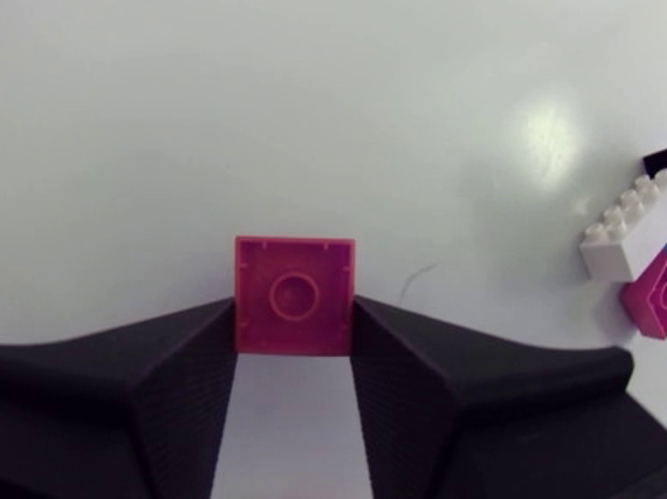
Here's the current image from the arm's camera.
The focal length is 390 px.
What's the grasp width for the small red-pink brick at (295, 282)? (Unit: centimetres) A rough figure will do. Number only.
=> 3
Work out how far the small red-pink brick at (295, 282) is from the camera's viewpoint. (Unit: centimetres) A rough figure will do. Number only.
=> 10
